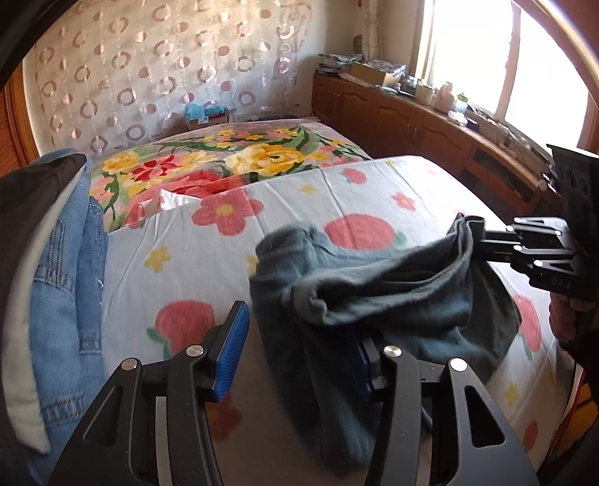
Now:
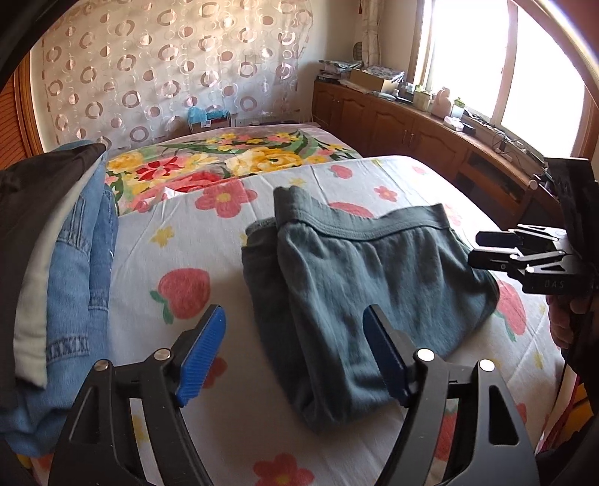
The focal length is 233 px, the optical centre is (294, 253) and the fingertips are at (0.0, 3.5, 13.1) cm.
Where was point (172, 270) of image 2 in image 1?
[170, 303]
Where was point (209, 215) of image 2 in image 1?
[209, 233]
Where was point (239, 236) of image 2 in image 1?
[245, 259]
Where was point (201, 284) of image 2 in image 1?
[205, 321]
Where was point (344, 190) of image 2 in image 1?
[360, 198]
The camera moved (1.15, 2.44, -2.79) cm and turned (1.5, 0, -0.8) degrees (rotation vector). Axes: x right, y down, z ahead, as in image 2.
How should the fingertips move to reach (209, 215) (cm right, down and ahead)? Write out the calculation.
Match in image 1: (209, 233)
Lens distortion: small
Corrected for the turn = (209, 233) rotated by (-1.5, 0, 0.8) degrees = (209, 238)
Parallax in y = 238 − 215 = 23 px
Pixels from centre = 238 − 253 = -15 px
Depth = (focal length × move down − pixels from centre × move ahead) ÷ parallax = (233 × 2.44 − (-15) × (-2.79)) ÷ 23 = (568.52 − 41.85) ÷ 23 = 526.67 ÷ 23 = 22.9 cm
Right of the camera ≈ -8.8 cm
Down from the camera ≈ -3.9 cm
From the fingertips = (right, down, depth) − fingertips = (-8.8, -3.9, 22.9) − (0.0, 3.5, 13.1) = (-8.8, -7.4, 9.8) cm
If I closed now, would that point be between the fingertips? no
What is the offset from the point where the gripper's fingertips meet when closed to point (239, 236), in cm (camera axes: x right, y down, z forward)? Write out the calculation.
Match in image 1: (245, 259)
Lens distortion: small
Corrected for the turn = (245, 259) rotated by (-1.5, 0, 0.8) degrees = (245, 264)
Parallax in y = 264 − 236 = 28 px
Pixels from centre = 264 − 253 = 11 px
Depth = (focal length × move down − pixels from centre × move ahead) ÷ parallax = (233 × 2.44 − 11 × (-2.79)) ÷ 28 = (568.52 − (-30.69)) ÷ 28 = 599.21 ÷ 28 = 21.4 cm
Right of the camera = (x − centre x) × depth ÷ focal length = (239 − 294) × 21.4 ÷ 233 = -5.1 cm
Down from the camera = (y − centre y) × depth ÷ focal length = (236 − 253) × 21.4 ÷ 233 = -1.6 cm
From the fingertips = (right, down, depth) − fingertips = (-5.1, -1.6, 21.4) − (0.0, 3.5, 13.1) = (-5.1, -5.1, 8.3) cm
If I closed now, would that point be between the fingertips? no
